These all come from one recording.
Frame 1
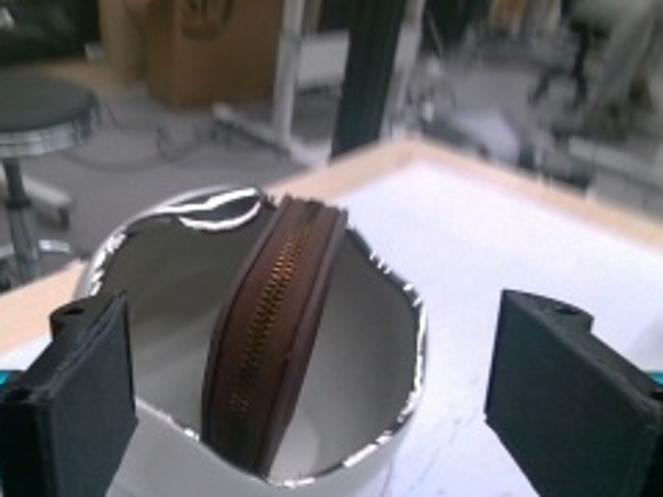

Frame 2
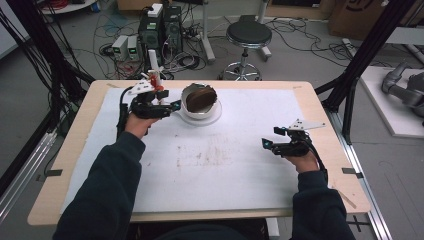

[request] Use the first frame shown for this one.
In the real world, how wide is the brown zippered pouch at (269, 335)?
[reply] roughly 3.0cm
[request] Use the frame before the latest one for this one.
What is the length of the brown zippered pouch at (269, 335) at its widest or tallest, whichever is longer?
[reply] roughly 9.5cm
